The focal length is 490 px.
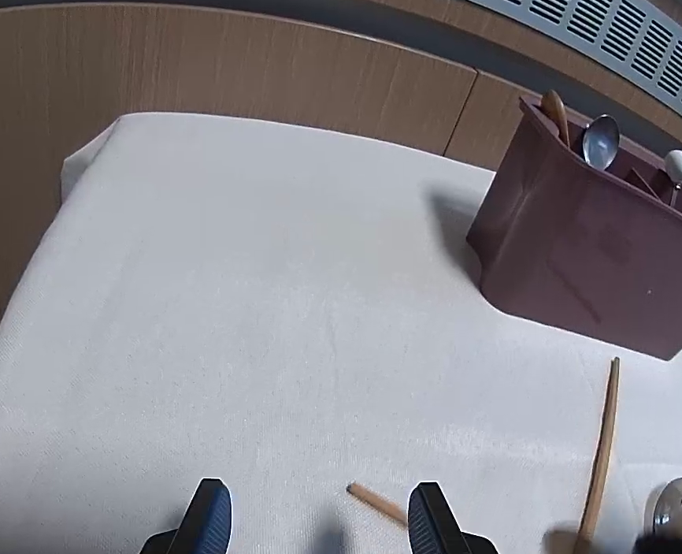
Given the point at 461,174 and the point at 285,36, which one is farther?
the point at 461,174

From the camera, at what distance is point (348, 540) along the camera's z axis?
150mm

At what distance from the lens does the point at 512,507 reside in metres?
0.177

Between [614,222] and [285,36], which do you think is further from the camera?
[285,36]

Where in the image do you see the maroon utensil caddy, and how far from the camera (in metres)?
[608,258], 0.243 metres

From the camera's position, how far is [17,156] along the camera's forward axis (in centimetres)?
36.4

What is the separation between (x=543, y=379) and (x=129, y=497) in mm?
209

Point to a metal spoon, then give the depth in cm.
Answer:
(600,138), 26.2 cm

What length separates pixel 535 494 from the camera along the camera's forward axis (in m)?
0.185

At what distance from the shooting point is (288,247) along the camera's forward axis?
0.263 m

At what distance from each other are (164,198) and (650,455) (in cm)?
32.0

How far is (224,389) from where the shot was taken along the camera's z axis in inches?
7.25

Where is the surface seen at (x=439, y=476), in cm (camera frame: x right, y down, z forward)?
(4.1, 7.9, 18.0)

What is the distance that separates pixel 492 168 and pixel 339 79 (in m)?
0.160

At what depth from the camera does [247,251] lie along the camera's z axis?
0.828 feet

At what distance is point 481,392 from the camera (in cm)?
22.1

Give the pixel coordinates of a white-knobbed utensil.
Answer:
[678, 165]

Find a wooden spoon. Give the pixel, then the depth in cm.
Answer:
[554, 107], 24.3 cm

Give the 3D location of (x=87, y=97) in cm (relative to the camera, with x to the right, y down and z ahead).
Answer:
(-20.3, -15.8, 34.4)

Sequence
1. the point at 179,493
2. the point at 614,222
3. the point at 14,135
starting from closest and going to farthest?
the point at 179,493, the point at 614,222, the point at 14,135

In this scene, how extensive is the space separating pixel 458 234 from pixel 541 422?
0.147 metres
